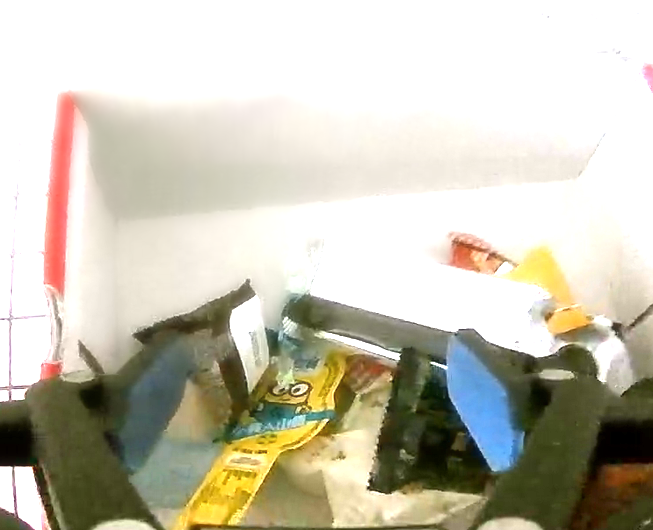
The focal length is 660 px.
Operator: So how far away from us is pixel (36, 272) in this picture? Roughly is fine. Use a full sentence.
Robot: From the lens, pixel (36, 272) is about 0.33 m away.
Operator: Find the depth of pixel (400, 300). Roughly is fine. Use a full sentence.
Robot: The z-distance from the camera to pixel (400, 300) is 0.28 m.
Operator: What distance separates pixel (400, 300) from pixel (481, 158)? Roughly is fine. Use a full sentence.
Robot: A string stretched from pixel (400, 300) to pixel (481, 158) would measure 0.11 m.
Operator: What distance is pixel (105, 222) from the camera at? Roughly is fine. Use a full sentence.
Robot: Pixel (105, 222) sits 0.32 m from the camera.
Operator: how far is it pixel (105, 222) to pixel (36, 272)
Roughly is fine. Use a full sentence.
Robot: In the real scene, pixel (105, 222) and pixel (36, 272) are separated by 0.05 m, point to point.
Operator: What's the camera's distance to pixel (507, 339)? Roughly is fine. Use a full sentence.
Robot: The range from the camera to pixel (507, 339) is 0.26 m.
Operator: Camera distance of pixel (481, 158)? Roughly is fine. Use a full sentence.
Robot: The depth of pixel (481, 158) is 0.35 m.
